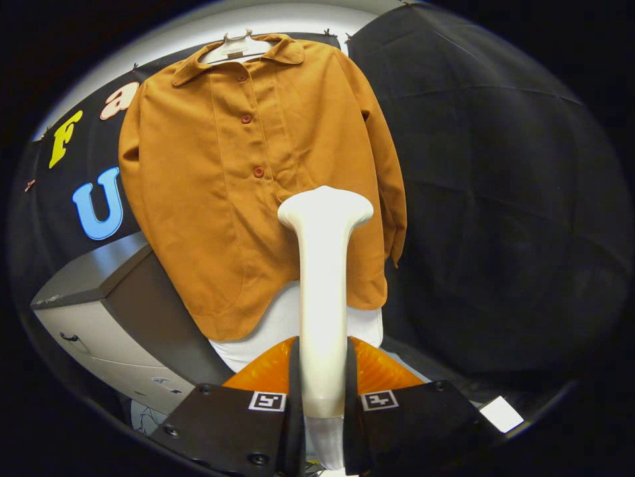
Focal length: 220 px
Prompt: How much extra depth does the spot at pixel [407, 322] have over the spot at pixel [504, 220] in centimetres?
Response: 44.7

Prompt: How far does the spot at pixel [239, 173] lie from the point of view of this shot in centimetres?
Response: 27.2

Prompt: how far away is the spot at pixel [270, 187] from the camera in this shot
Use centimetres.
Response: 28.8

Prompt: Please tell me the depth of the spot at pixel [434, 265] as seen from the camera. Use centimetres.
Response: 67.4

